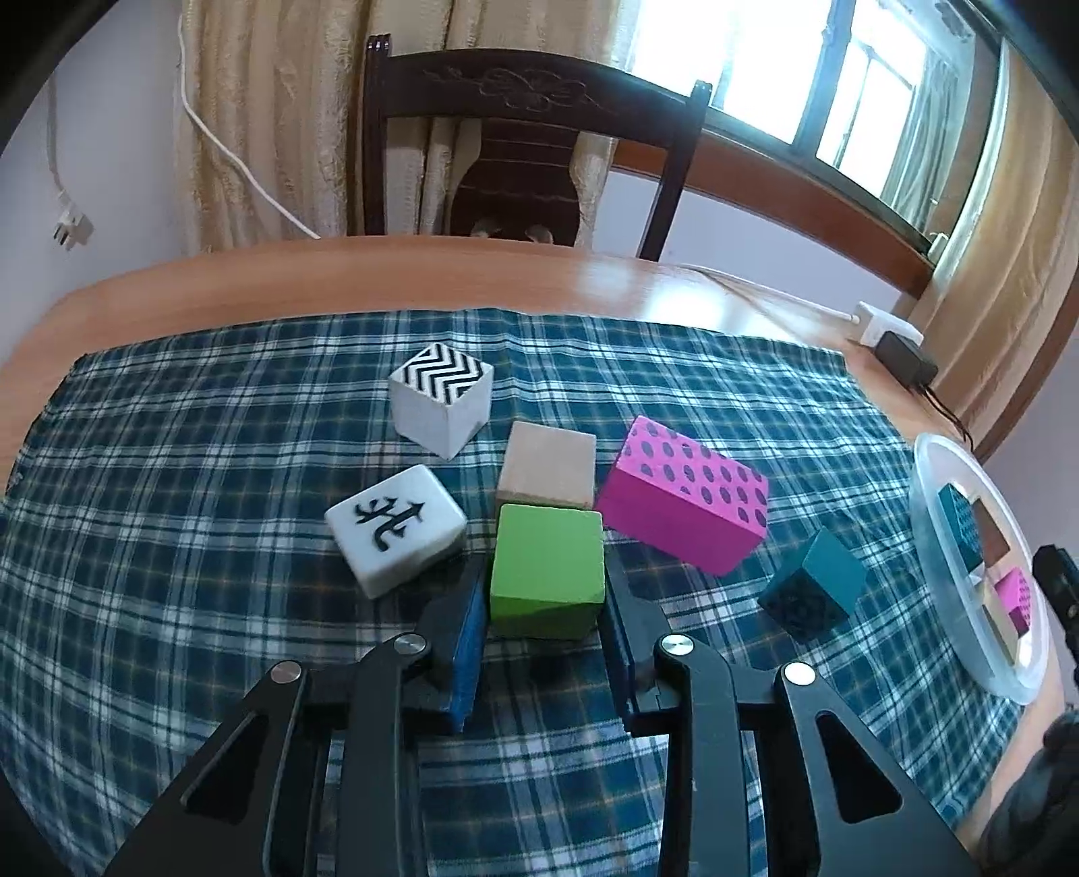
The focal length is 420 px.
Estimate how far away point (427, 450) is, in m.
0.17
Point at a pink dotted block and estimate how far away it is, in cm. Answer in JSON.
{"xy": [684, 502], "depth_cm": 13.2}
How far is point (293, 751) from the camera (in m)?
0.05
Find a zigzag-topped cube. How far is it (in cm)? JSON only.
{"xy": [442, 394], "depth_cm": 14.6}
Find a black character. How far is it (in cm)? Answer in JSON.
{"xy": [394, 526], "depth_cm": 12.0}
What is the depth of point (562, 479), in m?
0.13
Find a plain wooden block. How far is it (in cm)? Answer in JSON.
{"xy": [547, 472], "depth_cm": 13.2}
